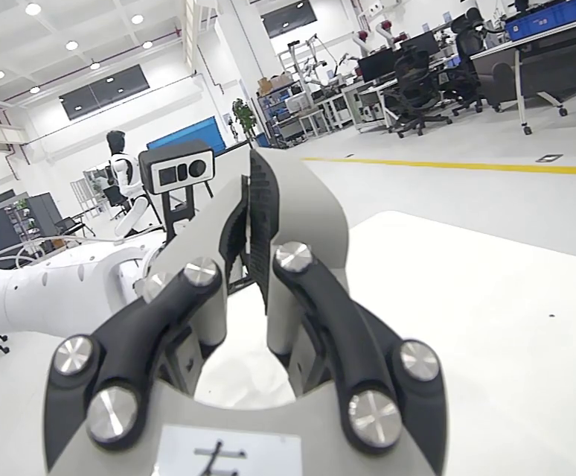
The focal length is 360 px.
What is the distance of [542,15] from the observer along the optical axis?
236.0cm

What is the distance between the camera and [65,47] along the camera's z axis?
487.5cm

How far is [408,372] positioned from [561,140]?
10.307ft

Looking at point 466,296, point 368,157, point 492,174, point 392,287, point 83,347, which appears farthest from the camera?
point 368,157

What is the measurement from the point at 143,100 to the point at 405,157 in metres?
4.89

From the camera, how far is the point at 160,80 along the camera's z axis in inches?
242.80

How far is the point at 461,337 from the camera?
1.347 feet

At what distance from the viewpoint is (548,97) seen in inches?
114.10

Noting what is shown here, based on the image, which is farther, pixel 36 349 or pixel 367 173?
pixel 367 173

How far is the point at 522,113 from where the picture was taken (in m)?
2.88

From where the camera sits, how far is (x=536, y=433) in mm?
298

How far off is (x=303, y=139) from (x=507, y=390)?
6651mm

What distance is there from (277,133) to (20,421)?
213.59 inches

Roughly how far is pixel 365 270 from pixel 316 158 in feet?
16.29

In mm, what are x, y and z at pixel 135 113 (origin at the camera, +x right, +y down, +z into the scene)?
(-2808, -2352, 6124)

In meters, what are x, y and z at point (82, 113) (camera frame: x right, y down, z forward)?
(-3.775, -2.300, 5.872)

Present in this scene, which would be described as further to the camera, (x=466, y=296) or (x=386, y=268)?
(x=386, y=268)

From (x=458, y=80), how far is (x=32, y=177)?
687.2 cm

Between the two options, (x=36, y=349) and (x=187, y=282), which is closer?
(x=187, y=282)

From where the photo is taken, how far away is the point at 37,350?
3.00 m

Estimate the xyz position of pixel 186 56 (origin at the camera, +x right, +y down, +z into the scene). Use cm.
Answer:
(-184.4, -346.6, 609.5)

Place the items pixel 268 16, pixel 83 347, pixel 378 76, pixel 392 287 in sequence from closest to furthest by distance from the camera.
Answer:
pixel 83 347, pixel 392 287, pixel 378 76, pixel 268 16

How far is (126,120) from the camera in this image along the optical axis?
19.984ft
